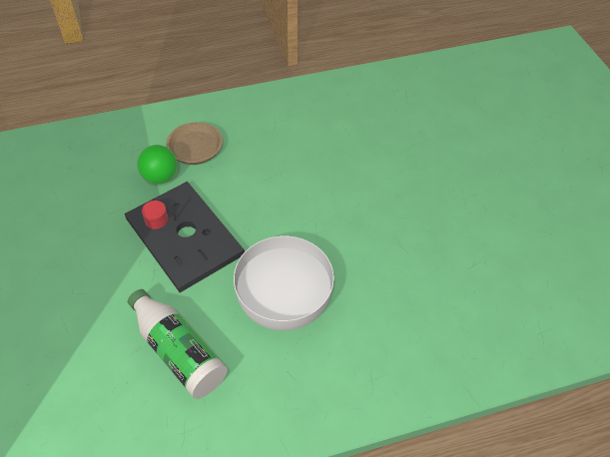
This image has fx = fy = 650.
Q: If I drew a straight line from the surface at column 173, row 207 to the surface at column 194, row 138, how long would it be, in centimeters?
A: roughly 20.1 cm
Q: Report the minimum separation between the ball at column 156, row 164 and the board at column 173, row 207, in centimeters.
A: roughly 1.6 cm
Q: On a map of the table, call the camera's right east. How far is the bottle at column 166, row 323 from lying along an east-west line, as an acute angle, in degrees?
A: roughly 48 degrees
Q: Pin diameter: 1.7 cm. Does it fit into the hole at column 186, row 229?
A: yes
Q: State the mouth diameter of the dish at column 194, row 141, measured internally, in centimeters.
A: roughly 9.0 cm
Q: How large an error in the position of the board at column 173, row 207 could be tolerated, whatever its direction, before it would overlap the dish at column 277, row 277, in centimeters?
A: roughly 1.6 cm
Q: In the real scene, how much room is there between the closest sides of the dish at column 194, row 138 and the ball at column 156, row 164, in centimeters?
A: roughly 0.9 cm
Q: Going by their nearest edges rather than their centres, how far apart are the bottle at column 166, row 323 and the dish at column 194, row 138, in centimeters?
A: roughly 26.9 cm
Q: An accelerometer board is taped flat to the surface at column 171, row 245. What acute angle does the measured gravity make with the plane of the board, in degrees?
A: roughly 90 degrees
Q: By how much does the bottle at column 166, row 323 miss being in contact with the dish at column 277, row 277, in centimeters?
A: roughly 7.7 cm
